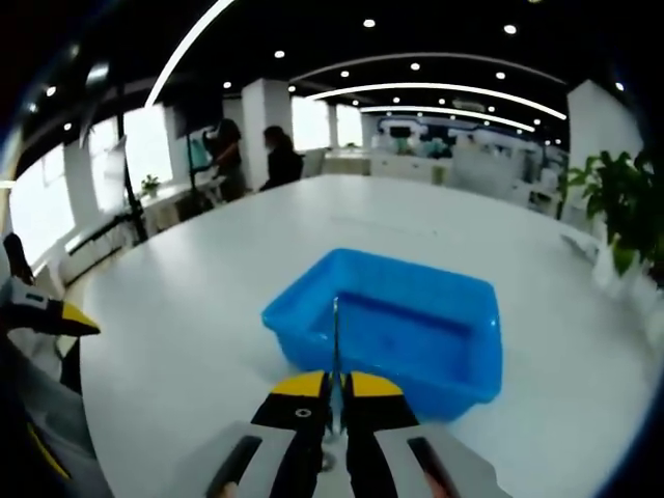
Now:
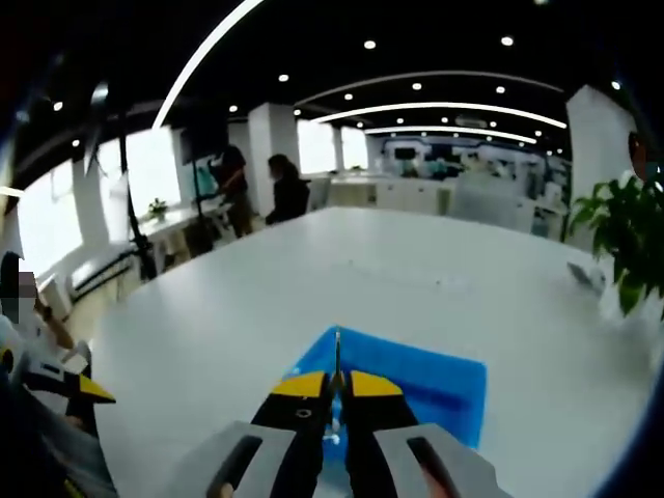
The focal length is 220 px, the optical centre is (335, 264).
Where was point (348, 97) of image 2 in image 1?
[344, 74]
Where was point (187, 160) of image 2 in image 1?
[180, 134]
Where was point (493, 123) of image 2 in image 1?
[491, 108]
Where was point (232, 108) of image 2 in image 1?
[226, 84]
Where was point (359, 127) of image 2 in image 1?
[354, 105]
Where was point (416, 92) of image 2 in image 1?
[414, 73]
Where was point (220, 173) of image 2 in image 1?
[214, 147]
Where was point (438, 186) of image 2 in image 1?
[433, 163]
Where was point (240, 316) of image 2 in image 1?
[236, 261]
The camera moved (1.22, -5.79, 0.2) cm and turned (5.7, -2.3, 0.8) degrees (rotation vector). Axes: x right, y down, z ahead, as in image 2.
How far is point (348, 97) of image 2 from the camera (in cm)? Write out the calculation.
In image 1: (344, 74)
Lens distortion: too large to triangulate
Estimated depth ≈ 345.5 cm
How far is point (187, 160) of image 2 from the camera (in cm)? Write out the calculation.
In image 1: (180, 134)
Lens distortion: too large to triangulate
Estimated depth ≈ 142.5 cm
